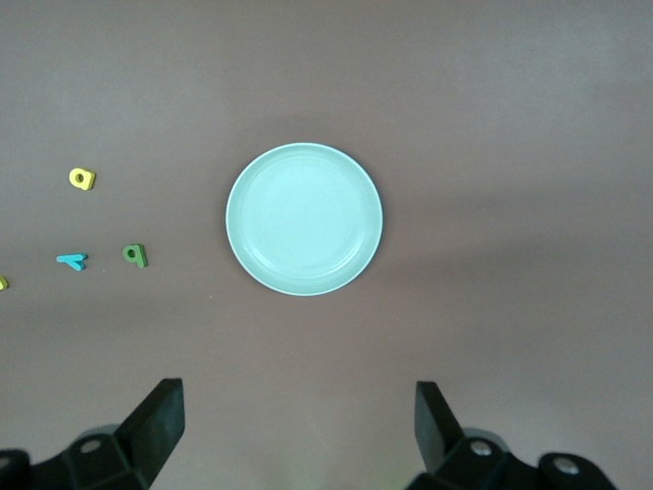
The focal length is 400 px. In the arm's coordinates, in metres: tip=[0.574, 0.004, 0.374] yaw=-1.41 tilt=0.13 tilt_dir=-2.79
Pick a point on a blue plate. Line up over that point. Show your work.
Blue plate: at (304, 214)
Going straight down, the gripper lands at: (311, 225)
Offset right in the picture ≈ -0.008 m
Offset up in the picture ≈ 0.014 m
Picture right, in the arm's axes = (cos(yaw), sin(yaw)) = (cos(-1.41), sin(-1.41)) = (0.160, -0.987)
Picture up, in the arm's axes = (-sin(yaw), cos(yaw)) = (0.987, 0.160)
Move = offset right * picture right + offset up * picture up = -0.008 * (0.160, -0.987) + 0.014 * (0.987, 0.160) = (0.013, 0.010) m
Goal = tip + move = (0.574, 0.004) + (0.013, 0.010) = (0.587, 0.014) m
Distance to move = sqrt(0.013^2 + 0.010^2) = 0.016 m
Already lined up (within 0.02 m)? 0.016 < 0.02, so yes
